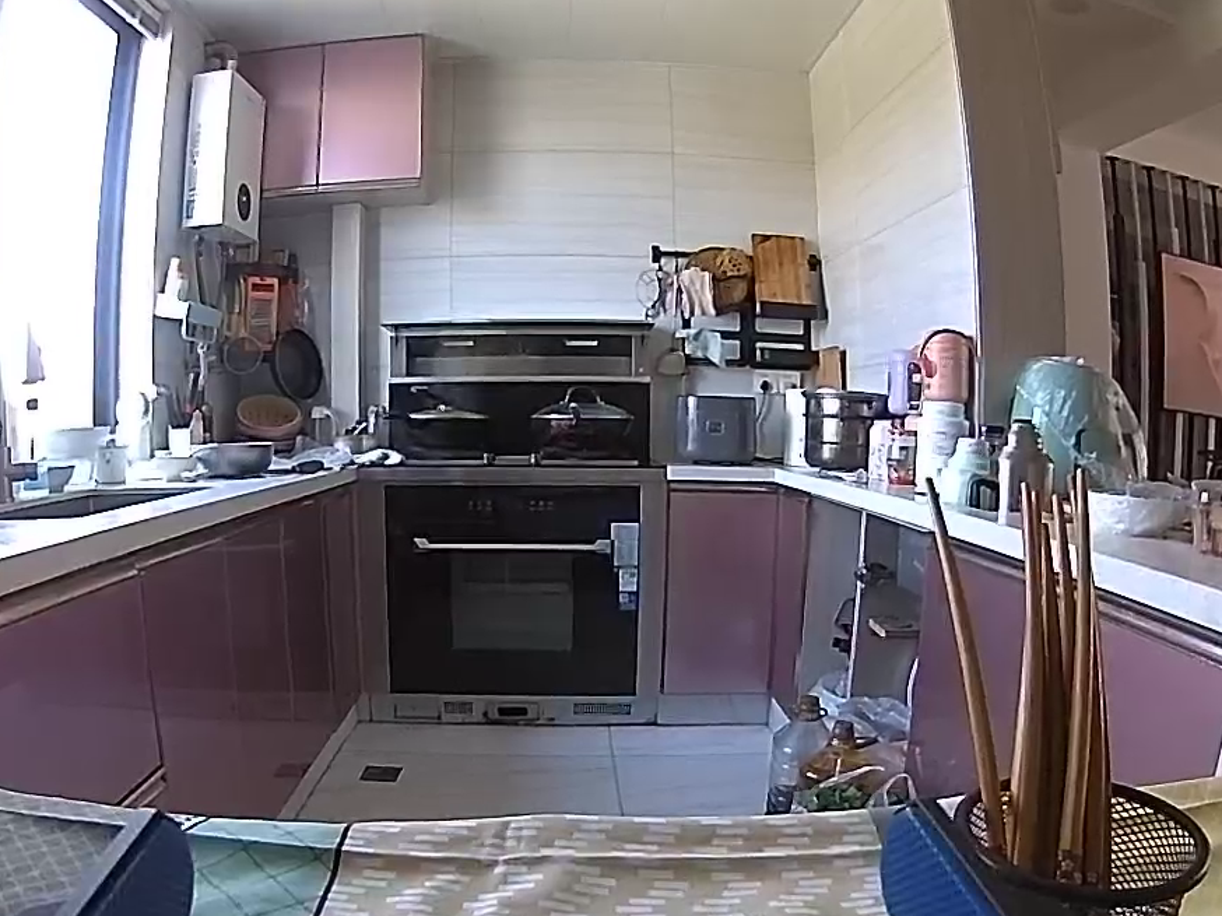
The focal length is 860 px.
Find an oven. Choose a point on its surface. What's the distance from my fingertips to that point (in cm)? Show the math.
Where the fingertips would meet: at (533, 793), depth ~ 13.1 cm
Oven: at (516, 602), depth ~ 251.6 cm
Forward = object depth - fingertip depth = 251.6 - 13.1 = 238.5 cm
Right of the fingertips ~ -5.2 cm
Down from the fingertips ~ 6.2 cm
Distance = sqrt(forward**2 + right**2 + down**2) = sqrt(238.5**2 + (-5.2)**2 + 6.2**2) = 238.6 cm
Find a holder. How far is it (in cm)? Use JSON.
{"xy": [1110, 895], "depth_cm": 18.2}
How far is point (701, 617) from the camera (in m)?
2.511
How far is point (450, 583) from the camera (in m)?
2.504
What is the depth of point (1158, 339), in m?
2.876
